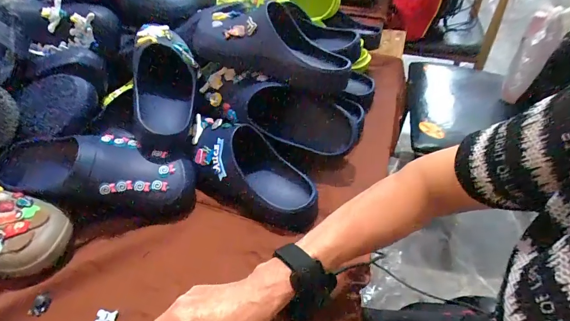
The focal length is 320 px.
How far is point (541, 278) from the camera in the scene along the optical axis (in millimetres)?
219

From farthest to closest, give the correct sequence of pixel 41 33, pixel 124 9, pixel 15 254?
1. pixel 124 9
2. pixel 41 33
3. pixel 15 254

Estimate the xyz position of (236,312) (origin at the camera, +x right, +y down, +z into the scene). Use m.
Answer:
(-0.045, 0.139, 0.300)

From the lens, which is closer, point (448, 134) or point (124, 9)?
point (124, 9)

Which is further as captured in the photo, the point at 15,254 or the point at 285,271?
the point at 15,254

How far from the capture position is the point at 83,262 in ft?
1.480

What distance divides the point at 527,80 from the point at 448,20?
2.175 ft

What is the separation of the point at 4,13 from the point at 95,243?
0.439 metres

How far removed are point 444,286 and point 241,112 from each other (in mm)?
926

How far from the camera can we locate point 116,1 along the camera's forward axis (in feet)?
2.245

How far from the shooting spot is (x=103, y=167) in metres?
0.483

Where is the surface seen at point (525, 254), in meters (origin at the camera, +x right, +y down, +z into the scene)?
(0.192, 0.075, 0.269)

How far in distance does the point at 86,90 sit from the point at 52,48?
0.138 meters

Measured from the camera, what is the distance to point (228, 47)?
1.717 feet

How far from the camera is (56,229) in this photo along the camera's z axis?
426mm

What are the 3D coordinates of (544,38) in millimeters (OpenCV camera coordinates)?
(660, -311, 843)

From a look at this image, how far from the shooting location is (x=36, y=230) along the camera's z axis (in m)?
0.411

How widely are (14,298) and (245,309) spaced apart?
32.8 centimetres

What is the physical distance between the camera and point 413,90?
1.160 m

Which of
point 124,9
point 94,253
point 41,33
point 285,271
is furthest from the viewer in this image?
point 124,9

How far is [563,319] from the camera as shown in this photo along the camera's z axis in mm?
202

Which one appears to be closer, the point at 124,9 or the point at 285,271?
the point at 285,271

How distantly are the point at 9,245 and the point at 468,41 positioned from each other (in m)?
1.782
